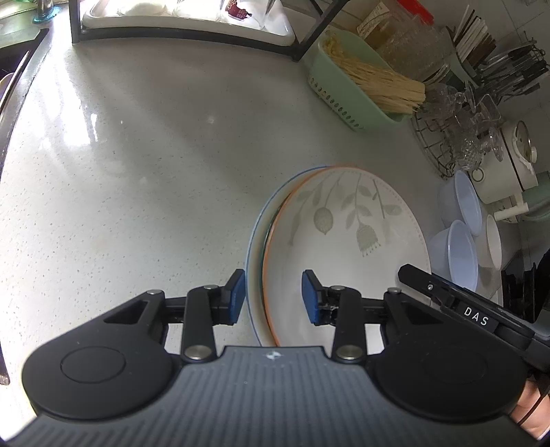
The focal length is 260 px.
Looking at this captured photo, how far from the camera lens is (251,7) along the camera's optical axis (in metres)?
0.249

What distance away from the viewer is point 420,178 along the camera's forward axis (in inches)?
14.41

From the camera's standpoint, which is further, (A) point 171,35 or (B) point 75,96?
(A) point 171,35

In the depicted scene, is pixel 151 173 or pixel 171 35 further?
pixel 171 35

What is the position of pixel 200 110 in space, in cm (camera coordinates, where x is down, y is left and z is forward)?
(-9.9, 7.0, 22.2)

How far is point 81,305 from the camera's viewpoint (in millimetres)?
136

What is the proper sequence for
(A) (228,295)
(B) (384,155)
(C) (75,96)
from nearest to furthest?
1. (A) (228,295)
2. (C) (75,96)
3. (B) (384,155)

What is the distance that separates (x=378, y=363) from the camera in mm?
53

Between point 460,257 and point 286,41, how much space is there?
1.346 ft

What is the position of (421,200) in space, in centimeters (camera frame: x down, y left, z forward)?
(-2.5, -22.3, 34.9)

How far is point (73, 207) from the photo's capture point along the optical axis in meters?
0.151

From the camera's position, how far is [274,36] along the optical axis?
26.9 centimetres

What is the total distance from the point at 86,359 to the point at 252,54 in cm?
33.0

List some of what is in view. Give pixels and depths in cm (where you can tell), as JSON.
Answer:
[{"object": "top plate", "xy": [343, 233], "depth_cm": 21.8}, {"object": "pale counter", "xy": [138, 172], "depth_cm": 18.2}, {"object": "blue-rimmed plate", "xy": [254, 233]}, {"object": "white cooker", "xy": [512, 165]}]

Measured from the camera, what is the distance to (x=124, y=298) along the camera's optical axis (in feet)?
0.504

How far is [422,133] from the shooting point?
417 mm

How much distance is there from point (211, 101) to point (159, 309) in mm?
209

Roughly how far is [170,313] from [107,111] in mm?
191
